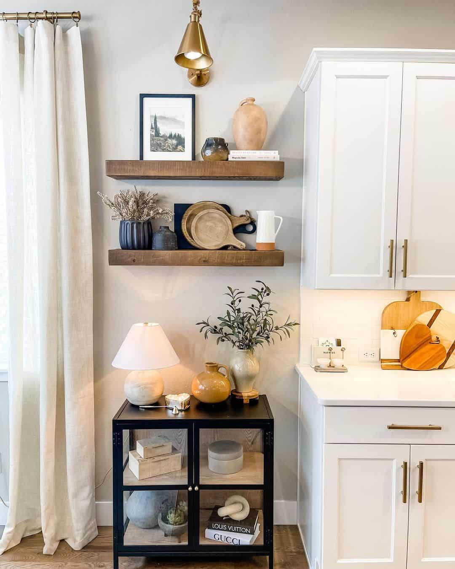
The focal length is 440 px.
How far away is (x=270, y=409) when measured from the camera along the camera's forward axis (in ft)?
7.46

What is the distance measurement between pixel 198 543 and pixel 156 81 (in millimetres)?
2236

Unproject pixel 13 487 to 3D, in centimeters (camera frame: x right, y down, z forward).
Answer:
(-108, 103, 225)

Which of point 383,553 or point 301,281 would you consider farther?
point 301,281

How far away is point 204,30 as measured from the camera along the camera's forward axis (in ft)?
7.36

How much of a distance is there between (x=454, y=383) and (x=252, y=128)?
152 centimetres

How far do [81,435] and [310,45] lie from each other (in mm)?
2293

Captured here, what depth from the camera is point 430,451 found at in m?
1.82

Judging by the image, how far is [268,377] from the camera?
7.86 ft

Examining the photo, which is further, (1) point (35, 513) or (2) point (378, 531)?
(1) point (35, 513)

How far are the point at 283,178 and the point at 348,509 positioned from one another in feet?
5.15

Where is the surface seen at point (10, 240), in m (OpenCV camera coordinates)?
(-1.08, -0.22, 2.22)

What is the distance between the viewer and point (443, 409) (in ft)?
5.96

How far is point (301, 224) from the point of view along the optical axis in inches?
91.7

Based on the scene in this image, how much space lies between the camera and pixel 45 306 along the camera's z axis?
7.16ft

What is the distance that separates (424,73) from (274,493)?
2.19m

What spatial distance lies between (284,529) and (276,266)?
4.62 feet

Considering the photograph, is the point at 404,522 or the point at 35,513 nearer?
the point at 404,522

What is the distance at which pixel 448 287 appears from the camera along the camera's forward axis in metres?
2.00

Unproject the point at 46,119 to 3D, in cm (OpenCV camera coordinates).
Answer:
(-86, -79, 213)

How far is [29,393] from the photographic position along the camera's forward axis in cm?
232
